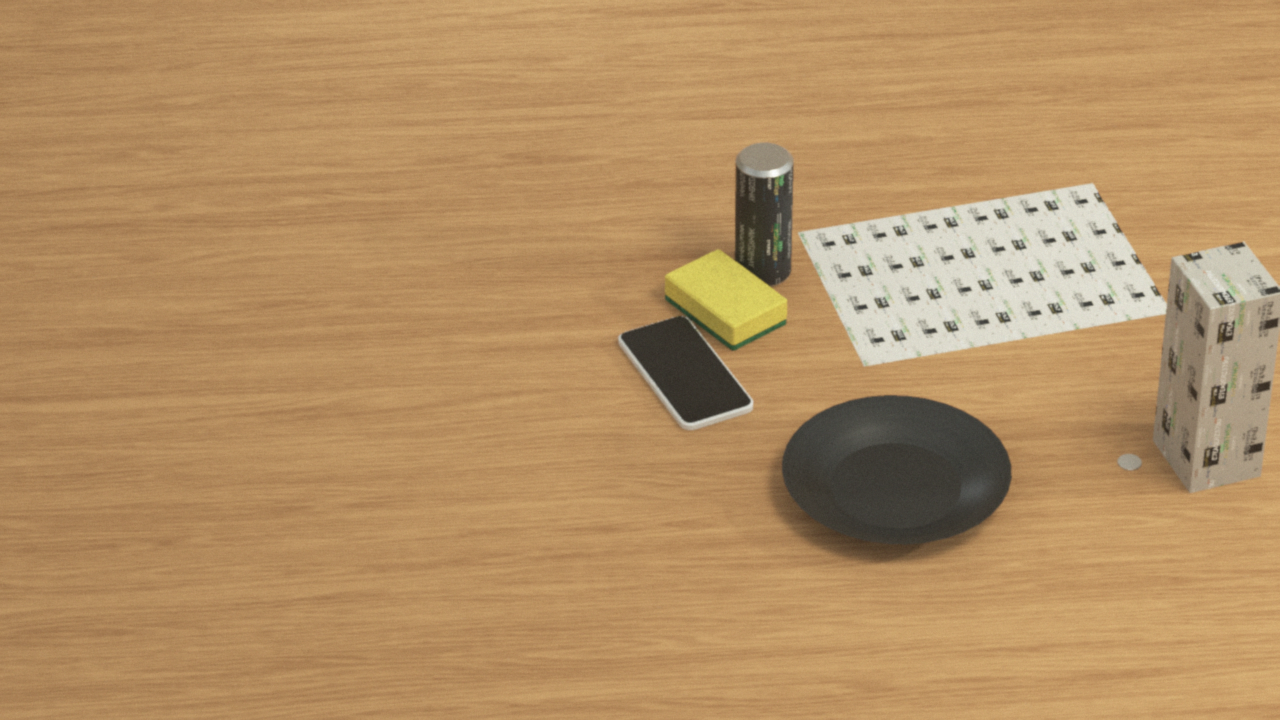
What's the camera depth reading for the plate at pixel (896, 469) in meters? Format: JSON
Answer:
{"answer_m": 3.21}
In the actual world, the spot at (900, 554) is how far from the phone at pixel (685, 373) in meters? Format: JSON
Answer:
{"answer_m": 0.30}
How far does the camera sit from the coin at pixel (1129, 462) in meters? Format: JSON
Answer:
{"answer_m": 3.22}
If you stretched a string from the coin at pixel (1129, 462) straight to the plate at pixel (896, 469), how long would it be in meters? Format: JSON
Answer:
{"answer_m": 0.21}
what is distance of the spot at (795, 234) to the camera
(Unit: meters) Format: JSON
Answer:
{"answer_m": 3.49}
